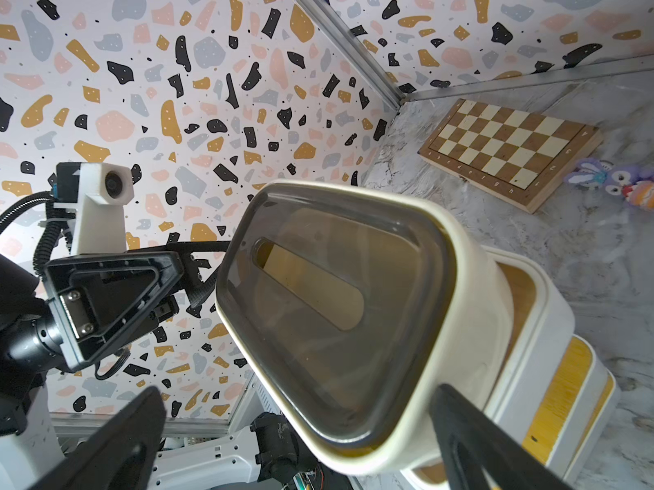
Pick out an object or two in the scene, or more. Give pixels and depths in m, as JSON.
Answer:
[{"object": "wood lid", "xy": [521, 297], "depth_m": 0.144}]

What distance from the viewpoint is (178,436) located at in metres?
0.734

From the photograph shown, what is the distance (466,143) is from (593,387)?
0.406 metres

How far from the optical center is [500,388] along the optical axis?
5.27 inches

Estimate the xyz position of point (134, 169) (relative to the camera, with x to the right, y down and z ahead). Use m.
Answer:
(-0.396, -0.145, 0.522)

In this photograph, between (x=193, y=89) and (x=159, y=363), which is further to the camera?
(x=159, y=363)

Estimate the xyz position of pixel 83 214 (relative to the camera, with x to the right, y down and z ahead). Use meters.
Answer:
(-0.188, -0.022, 0.193)

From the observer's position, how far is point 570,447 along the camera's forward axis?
23.9cm

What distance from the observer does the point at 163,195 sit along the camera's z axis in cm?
56.3

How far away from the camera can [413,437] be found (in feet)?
0.329

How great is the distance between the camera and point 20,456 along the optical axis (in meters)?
0.239

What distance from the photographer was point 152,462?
0.082 metres

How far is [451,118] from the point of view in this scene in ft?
1.863

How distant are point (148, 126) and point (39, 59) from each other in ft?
0.579

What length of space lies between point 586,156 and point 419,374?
473 mm

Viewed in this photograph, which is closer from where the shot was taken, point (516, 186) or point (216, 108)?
point (516, 186)

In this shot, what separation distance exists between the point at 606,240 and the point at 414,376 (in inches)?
16.39

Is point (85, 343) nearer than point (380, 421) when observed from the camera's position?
No
